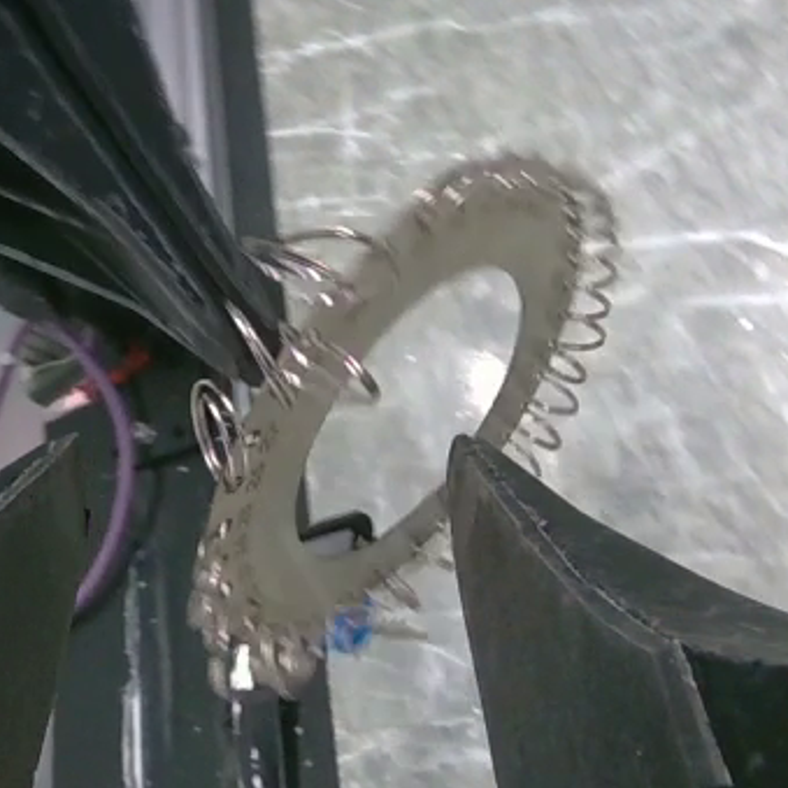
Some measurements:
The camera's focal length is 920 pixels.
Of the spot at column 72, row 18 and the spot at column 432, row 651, the spot at column 72, row 18 is higher.
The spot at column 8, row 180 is 27.2 centimetres above the floor.
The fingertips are 25.0 centimetres off the floor.
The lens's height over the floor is 37.1 centimetres.
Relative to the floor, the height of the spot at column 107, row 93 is 28.1 centimetres.
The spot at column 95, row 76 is 28.4 centimetres above the floor.
